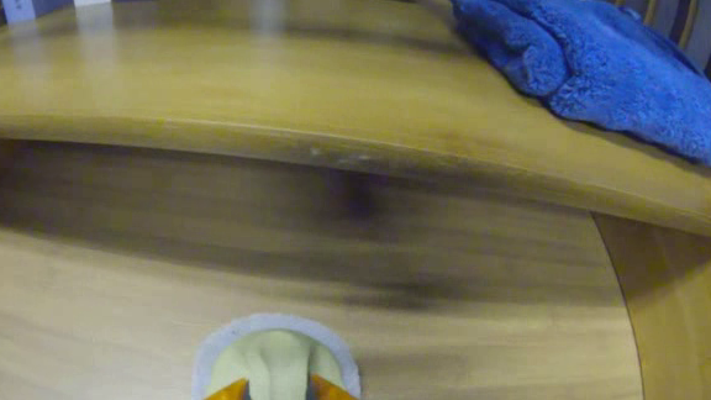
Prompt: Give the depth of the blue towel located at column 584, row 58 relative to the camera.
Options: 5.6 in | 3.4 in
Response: 5.6 in

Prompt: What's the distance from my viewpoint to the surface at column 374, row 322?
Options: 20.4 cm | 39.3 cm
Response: 20.4 cm

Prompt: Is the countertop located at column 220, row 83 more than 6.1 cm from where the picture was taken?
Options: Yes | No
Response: Yes

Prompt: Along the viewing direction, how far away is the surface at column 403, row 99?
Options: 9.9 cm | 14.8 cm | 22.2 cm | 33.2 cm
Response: 14.8 cm

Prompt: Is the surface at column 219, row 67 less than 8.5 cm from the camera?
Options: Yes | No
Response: No

